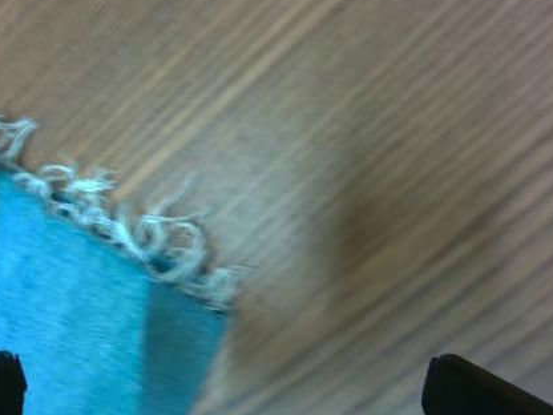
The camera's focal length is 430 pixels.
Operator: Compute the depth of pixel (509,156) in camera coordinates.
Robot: 15.9 cm
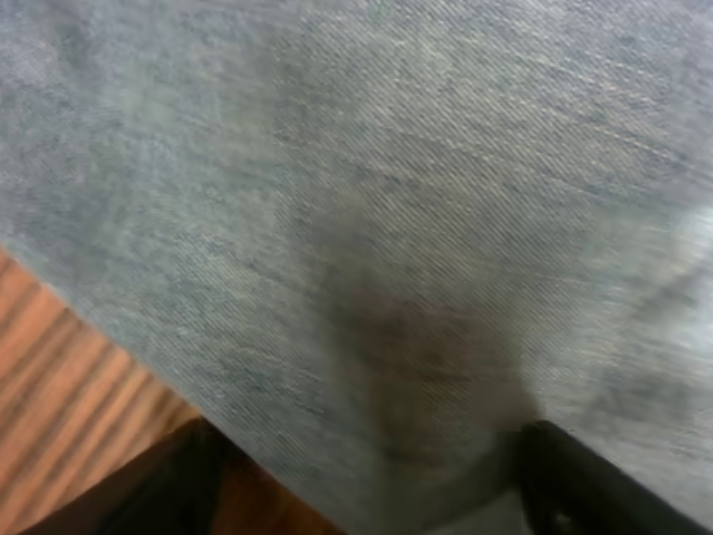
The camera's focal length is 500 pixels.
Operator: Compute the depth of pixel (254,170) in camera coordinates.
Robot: 9.9 cm
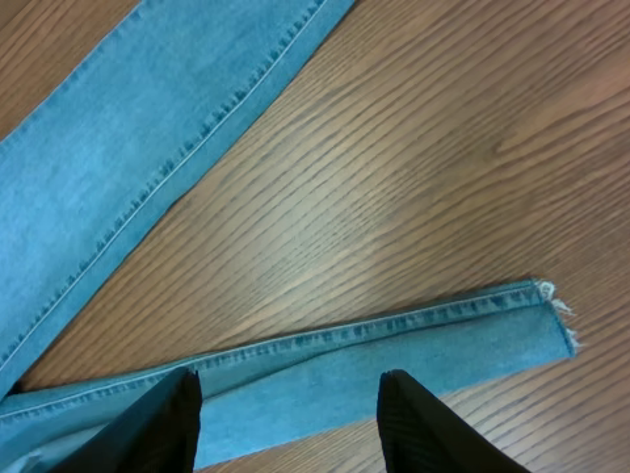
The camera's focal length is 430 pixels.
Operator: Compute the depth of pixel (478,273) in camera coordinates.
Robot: 37.3 cm
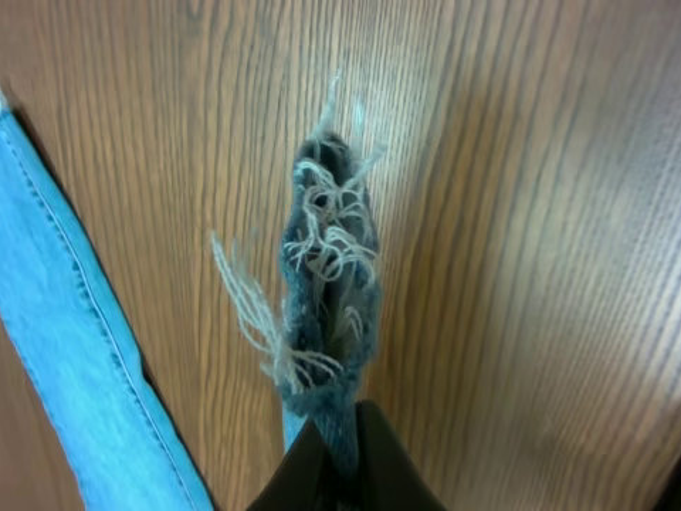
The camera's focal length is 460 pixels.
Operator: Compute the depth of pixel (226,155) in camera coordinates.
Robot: 32.1 cm
